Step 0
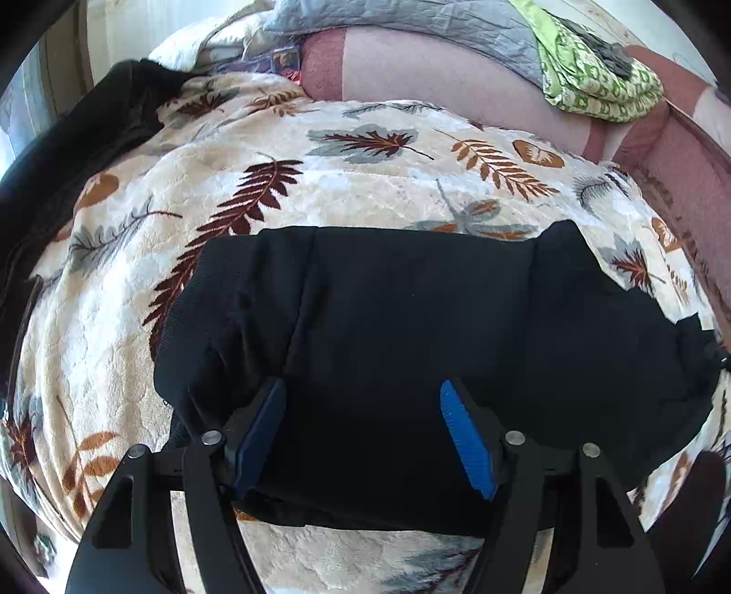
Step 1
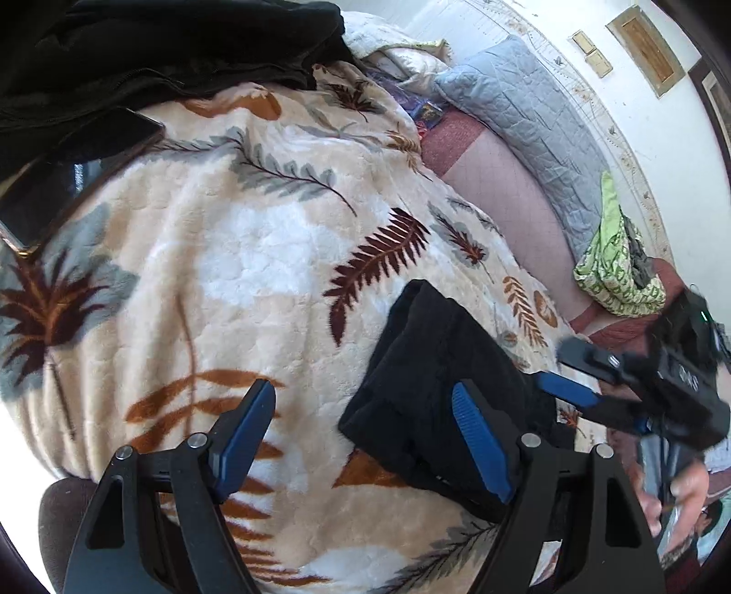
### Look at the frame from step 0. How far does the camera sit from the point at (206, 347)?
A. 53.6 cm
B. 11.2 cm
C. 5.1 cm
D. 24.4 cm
B

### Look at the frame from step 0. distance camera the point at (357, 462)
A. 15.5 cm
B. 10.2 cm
B

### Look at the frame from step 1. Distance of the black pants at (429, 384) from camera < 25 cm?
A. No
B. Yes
B

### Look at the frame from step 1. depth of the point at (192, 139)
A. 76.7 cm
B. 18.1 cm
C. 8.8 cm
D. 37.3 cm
B

